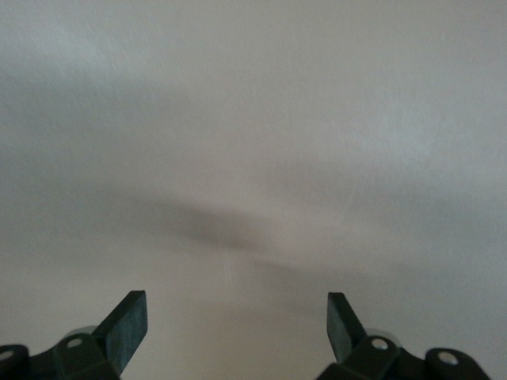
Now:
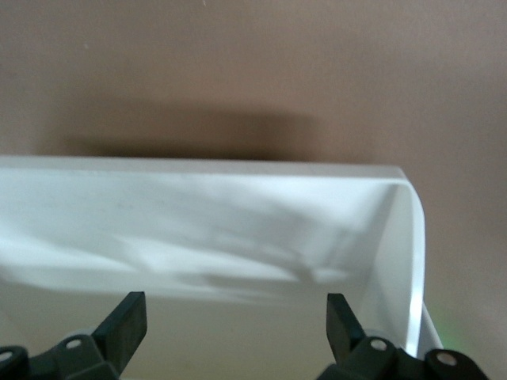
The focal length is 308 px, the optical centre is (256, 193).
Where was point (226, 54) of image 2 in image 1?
out of view
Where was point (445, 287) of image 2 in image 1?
out of view
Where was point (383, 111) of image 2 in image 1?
out of view
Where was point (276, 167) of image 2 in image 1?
out of view
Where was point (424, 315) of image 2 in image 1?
out of view
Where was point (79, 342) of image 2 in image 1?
on the gripper
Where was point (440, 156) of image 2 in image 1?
out of view
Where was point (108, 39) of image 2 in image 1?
out of view
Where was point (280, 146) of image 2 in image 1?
out of view
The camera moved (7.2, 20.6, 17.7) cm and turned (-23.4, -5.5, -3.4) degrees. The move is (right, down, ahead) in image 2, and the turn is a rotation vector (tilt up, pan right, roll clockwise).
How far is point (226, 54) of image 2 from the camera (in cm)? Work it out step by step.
In image 1: out of view, so can't triangulate
Depth by eye: about 18.6 cm
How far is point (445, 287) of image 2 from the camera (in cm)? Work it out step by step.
In image 1: out of view, so can't triangulate
Depth by eye: about 28.9 cm
